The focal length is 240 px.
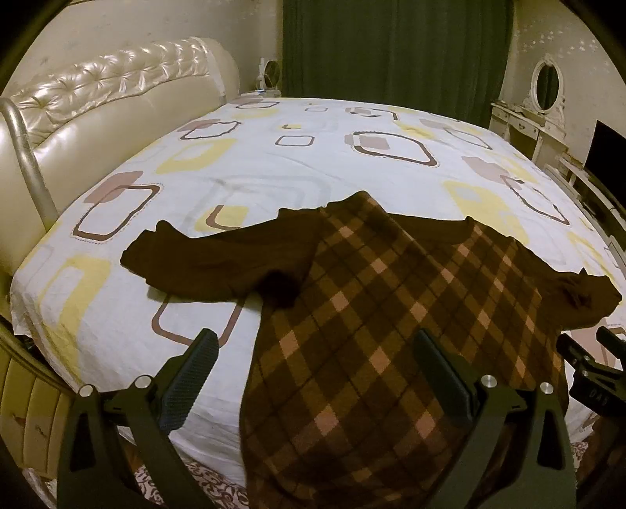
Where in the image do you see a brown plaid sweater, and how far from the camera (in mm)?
(376, 313), 227 mm

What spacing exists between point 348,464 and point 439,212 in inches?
15.22

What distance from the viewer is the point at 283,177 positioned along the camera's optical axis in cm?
44.2

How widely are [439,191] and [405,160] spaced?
6.00 inches

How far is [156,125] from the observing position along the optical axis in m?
0.749

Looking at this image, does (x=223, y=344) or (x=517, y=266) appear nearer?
(x=223, y=344)

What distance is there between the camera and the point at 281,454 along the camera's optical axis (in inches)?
5.59

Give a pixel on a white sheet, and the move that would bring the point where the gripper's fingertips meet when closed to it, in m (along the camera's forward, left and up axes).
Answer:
[274, 168], offset (0.341, 0.086, 0.235)

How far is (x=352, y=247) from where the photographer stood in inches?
11.58

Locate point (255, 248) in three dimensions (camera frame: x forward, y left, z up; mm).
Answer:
(281, 72, 19)

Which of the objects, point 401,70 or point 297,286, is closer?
point 297,286

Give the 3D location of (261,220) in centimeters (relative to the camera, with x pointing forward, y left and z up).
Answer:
(34.3, 7.9, 6.4)

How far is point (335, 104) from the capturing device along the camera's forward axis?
1118 millimetres

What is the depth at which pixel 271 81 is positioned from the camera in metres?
2.024

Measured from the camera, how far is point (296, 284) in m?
0.239

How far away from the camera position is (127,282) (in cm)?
25.7

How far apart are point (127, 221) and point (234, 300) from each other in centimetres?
32.8

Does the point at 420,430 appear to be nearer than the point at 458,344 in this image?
Yes

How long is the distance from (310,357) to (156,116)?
115.4cm

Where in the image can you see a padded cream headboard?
[98, 110]
